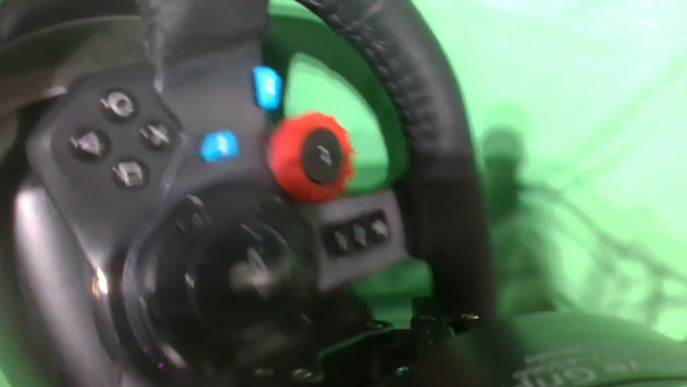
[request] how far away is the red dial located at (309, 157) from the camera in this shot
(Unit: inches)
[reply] 7.3 in
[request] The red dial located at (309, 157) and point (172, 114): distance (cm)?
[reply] 5.0 cm
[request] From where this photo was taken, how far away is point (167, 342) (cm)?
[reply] 15.1 cm
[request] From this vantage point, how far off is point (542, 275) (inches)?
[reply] 13.2 in
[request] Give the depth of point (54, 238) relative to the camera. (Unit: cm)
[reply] 18.4 cm
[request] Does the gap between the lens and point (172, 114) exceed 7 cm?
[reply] Yes
